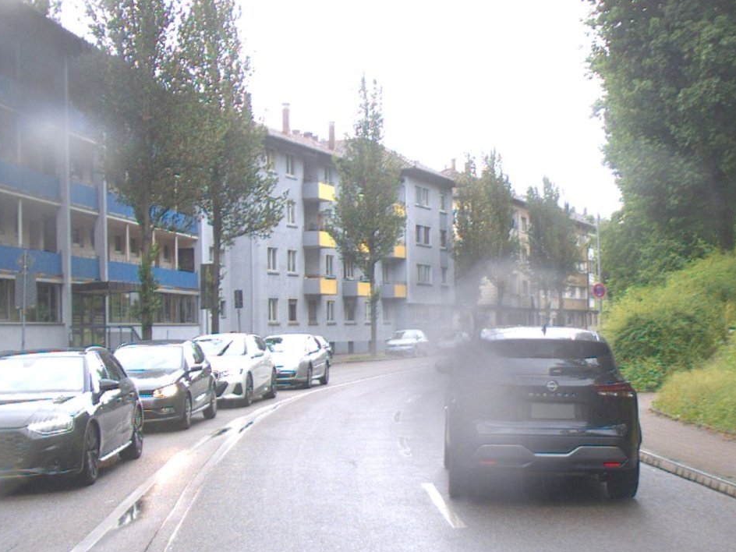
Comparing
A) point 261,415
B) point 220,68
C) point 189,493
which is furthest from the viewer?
point 220,68

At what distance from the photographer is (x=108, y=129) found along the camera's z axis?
41698mm

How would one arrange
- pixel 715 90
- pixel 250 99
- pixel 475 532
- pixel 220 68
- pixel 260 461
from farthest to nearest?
pixel 250 99 → pixel 220 68 → pixel 715 90 → pixel 260 461 → pixel 475 532

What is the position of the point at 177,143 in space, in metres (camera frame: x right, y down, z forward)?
(-6.09, -4.03, 41.34)

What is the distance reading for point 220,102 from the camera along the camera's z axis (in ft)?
139

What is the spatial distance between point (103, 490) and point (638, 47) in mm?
32541

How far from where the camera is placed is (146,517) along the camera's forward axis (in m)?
11.0

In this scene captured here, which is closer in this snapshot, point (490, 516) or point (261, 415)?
point (490, 516)

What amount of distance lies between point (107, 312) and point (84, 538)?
4114 cm

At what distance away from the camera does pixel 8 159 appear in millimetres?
45761

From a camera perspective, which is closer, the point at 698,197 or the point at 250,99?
the point at 698,197

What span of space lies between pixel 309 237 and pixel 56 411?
62.2 metres

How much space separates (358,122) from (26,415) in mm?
58254

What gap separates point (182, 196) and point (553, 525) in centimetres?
3329

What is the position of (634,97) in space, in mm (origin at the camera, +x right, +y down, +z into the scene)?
(8968, -5734, 42064)

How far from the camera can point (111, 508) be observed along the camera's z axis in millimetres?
11897

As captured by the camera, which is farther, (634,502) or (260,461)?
(260,461)

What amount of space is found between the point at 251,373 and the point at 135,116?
1627cm

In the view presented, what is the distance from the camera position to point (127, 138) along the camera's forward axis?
134 ft

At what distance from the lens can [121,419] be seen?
14.7 meters

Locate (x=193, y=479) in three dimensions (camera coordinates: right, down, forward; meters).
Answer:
(-1.90, 2.13, 13.96)

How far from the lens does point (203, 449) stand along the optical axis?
17695 millimetres

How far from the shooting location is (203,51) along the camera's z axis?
139 feet
